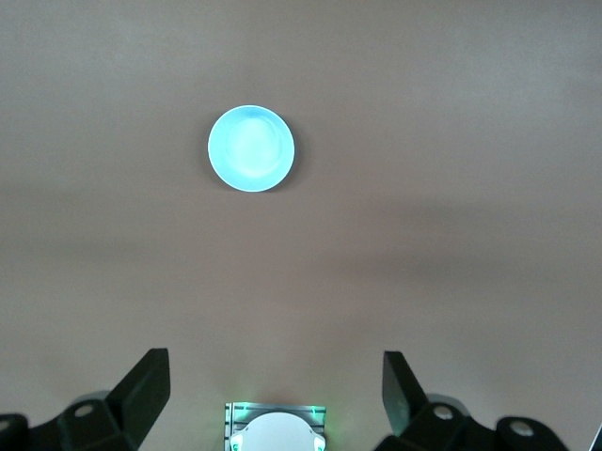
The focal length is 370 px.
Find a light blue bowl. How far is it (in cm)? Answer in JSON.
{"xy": [251, 146], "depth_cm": 55.0}
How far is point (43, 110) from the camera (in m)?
0.525
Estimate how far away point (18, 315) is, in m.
0.624
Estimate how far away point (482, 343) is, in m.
0.672
